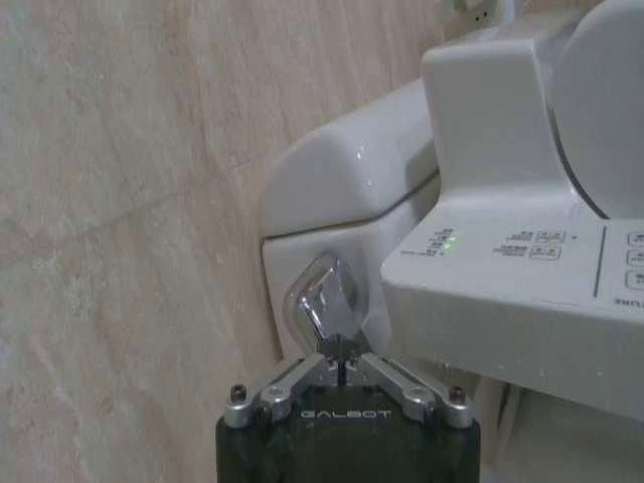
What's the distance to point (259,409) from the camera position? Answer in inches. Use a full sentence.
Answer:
Point (259,409) is at a depth of 4.9 in.
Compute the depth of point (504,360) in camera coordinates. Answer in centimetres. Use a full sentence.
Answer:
From the lens, point (504,360) is about 15.7 cm away.
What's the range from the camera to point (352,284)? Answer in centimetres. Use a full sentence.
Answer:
The distance from the camera to point (352,284) is 26.7 cm.
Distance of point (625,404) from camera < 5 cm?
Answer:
No
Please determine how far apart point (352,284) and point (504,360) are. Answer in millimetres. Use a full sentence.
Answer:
Point (504,360) lies at a distance from point (352,284) of about 130 mm.
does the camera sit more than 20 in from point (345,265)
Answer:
No
